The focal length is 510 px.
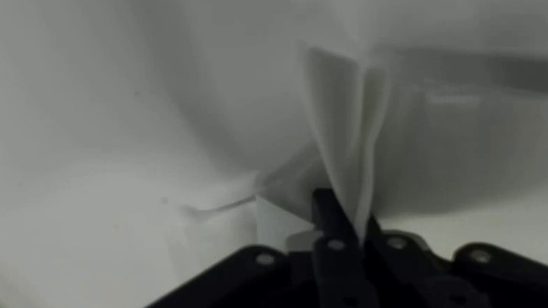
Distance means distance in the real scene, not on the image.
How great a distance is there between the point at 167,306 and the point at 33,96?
10.6cm

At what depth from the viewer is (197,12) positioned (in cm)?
16.3

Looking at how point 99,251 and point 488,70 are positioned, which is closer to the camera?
point 488,70

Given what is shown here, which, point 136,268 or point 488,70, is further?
point 136,268

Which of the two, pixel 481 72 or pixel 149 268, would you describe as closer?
pixel 481 72

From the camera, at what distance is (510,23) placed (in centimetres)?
15.9

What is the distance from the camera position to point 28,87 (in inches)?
6.77

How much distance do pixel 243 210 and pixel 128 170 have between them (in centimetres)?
4.3

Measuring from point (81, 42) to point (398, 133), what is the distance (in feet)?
0.352

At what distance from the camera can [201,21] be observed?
0.537ft

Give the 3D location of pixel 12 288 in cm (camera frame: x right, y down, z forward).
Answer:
(-10.0, 5.2, 19.0)

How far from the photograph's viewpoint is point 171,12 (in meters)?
0.164

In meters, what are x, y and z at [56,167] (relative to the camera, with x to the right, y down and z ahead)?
(-0.077, 0.005, 0.178)

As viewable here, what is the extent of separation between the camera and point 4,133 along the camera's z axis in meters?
0.176

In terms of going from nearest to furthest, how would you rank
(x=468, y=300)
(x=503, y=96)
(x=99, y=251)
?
(x=468, y=300) < (x=503, y=96) < (x=99, y=251)

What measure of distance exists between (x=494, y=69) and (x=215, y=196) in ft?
0.325

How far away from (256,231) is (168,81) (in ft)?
0.198

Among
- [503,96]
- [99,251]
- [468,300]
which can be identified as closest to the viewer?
[468,300]

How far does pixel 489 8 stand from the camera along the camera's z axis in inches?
6.24

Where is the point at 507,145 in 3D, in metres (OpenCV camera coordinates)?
(0.072, -0.003, 0.162)

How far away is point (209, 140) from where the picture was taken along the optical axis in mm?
173

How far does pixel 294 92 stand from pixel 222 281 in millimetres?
77

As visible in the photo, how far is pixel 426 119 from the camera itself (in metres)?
0.159
